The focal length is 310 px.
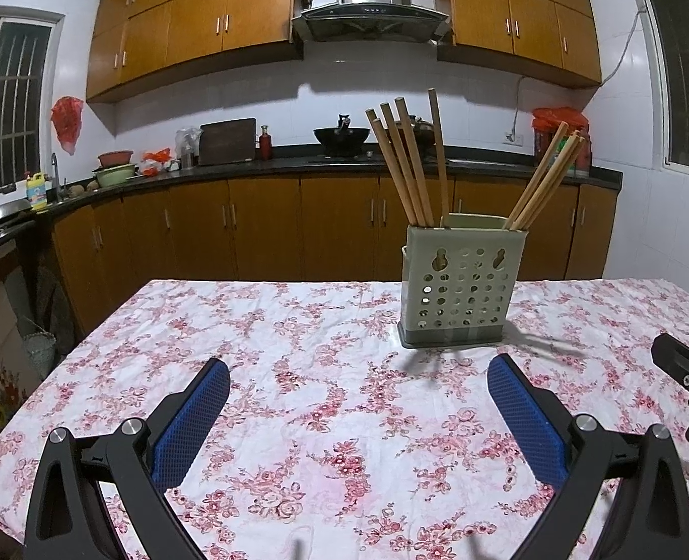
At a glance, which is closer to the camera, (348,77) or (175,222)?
(175,222)

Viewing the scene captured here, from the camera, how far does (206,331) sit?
0.382 m

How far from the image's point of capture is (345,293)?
48.0 cm

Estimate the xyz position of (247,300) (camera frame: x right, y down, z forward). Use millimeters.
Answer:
(-151, 33, 464)

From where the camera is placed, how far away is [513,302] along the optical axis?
439 millimetres

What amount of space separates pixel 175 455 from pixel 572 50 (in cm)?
241.2

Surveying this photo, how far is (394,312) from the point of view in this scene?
0.426m

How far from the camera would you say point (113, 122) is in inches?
70.52

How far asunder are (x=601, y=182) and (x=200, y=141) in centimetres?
264.5

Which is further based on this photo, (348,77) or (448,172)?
(348,77)

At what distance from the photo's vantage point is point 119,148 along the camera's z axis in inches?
74.76

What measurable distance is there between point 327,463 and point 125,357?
0.286 metres

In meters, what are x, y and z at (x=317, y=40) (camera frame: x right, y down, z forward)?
(-0.201, -1.557, 1.584)

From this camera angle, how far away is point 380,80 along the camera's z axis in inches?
67.44

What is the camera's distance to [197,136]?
5.960ft

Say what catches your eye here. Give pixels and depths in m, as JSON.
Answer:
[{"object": "dark counter", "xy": [260, 164], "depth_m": 1.591}, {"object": "pale green perforated utensil holder", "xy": [461, 285], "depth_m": 0.321}, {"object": "table", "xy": [310, 396], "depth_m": 0.285}]

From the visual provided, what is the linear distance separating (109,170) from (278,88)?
135.7 cm

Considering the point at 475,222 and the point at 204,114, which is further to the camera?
the point at 204,114
